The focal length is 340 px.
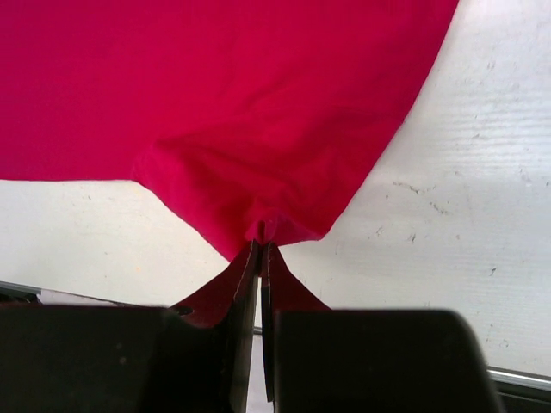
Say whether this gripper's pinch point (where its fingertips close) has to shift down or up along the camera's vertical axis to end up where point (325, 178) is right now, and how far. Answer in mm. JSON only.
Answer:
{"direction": "up", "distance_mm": 37}

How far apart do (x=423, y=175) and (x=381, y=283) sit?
8.7cm

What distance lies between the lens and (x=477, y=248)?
0.206m

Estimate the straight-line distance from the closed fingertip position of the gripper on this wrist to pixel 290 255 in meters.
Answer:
0.116

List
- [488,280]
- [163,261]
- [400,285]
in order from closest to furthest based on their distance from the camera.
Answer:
1. [488,280]
2. [400,285]
3. [163,261]

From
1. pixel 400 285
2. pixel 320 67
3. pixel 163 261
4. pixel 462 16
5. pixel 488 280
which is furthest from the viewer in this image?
pixel 163 261

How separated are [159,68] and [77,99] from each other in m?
0.091

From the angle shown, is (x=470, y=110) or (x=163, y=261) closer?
(x=470, y=110)

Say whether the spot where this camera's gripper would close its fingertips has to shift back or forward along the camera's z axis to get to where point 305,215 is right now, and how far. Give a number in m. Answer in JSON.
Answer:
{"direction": "forward", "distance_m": 0.074}

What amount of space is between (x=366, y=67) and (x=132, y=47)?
0.525 ft

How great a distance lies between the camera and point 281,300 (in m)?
0.082

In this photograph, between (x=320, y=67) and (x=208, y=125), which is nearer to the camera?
(x=320, y=67)

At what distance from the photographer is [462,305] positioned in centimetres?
22.7

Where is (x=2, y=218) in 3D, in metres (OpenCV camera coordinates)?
(-0.332, 0.008, 0.404)

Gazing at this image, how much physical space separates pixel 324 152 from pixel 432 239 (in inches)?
3.50

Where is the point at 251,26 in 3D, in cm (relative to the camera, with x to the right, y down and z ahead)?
(-1.4, -10.8, 19.4)

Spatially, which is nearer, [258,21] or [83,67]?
[258,21]

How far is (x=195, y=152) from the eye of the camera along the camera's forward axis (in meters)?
0.234

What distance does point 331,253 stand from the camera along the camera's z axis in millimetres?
248

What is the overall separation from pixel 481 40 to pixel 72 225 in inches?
15.08

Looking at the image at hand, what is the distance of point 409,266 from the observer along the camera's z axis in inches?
9.01

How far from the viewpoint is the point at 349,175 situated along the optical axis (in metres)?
0.210

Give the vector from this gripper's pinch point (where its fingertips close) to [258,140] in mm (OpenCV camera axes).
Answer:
(-5, -62, 69)

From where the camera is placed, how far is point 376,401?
0.092ft

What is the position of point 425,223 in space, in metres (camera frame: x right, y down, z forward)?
(0.094, 0.007, 0.211)

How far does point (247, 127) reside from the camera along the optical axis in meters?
0.218

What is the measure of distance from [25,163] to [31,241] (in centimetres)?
12.0
